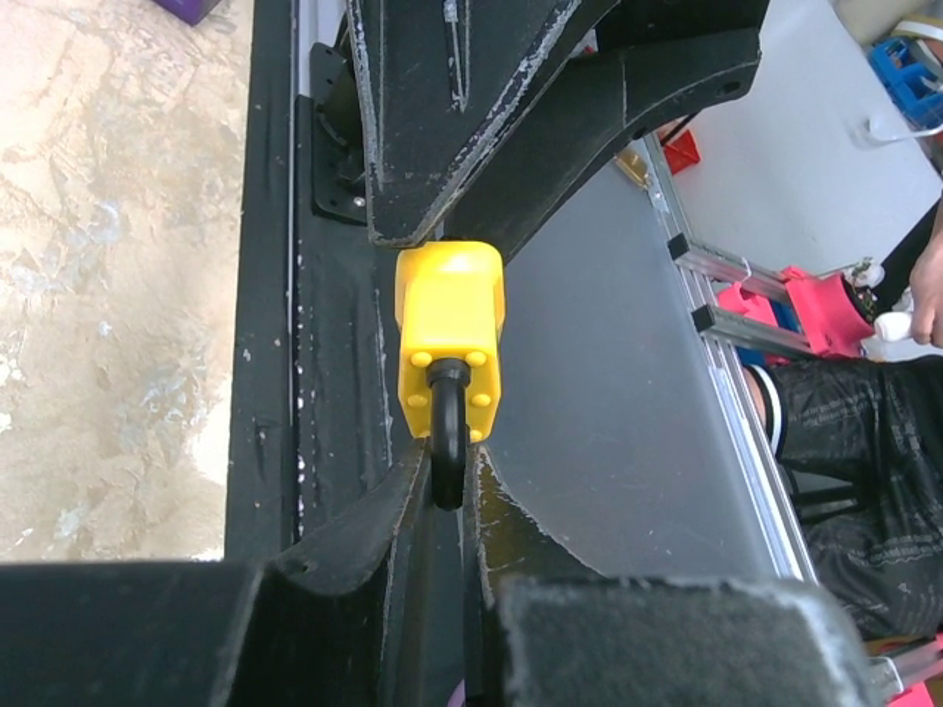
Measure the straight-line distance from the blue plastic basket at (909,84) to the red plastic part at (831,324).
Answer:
1864mm
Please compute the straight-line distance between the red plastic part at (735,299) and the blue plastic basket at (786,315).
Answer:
173mm
